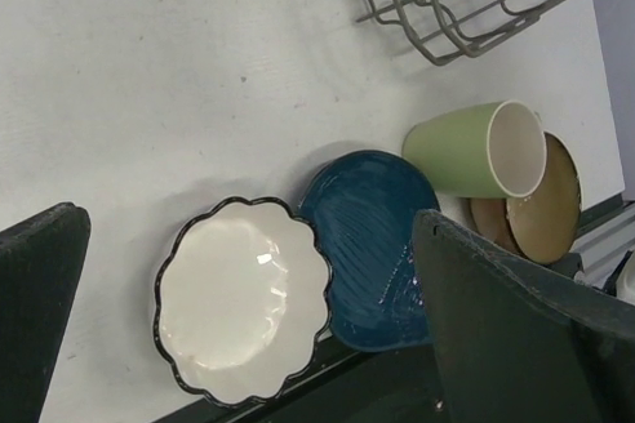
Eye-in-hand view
The white scalloped plate at 239,299, left or right of the fingertips, and how much? Roughly is fine. Reply in plain English.
=> The sideways correction needed to align the end effector with the white scalloped plate at 239,299 is 17mm left.
